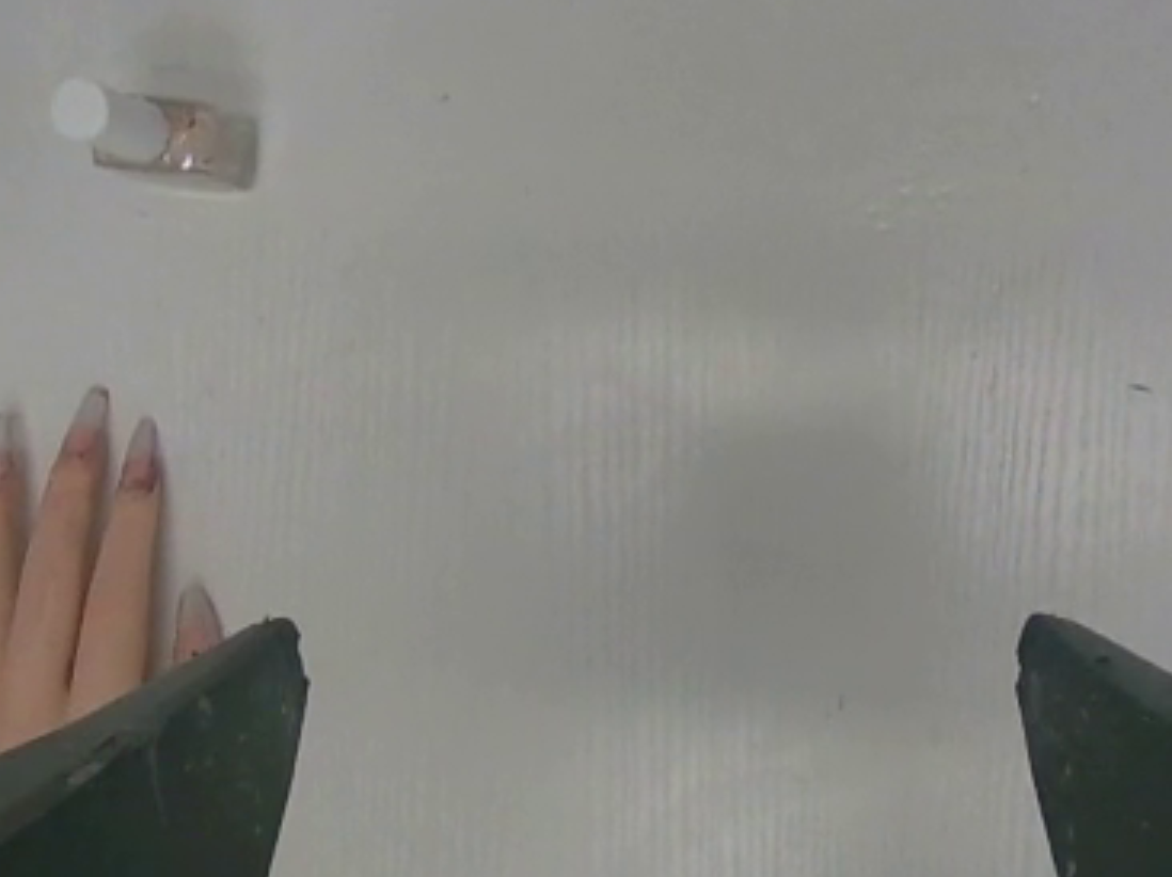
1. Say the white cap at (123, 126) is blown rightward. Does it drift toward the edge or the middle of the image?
The middle
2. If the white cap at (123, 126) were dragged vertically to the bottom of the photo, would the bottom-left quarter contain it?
Yes
